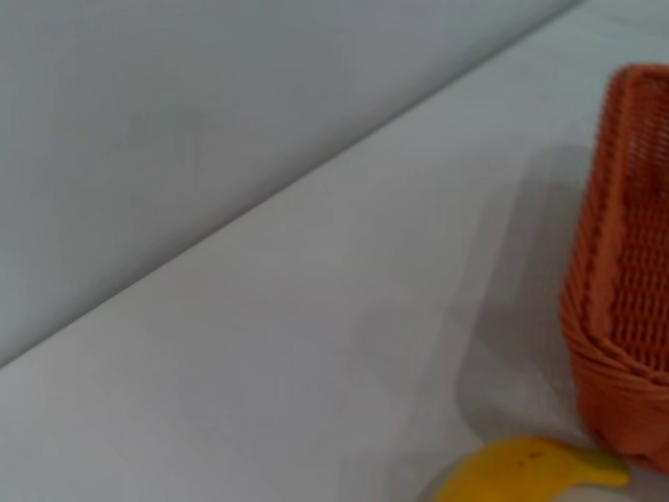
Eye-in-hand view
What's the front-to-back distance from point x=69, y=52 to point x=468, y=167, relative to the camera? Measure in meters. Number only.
0.180
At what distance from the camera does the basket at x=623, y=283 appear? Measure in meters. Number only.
0.407
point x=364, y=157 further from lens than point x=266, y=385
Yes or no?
Yes
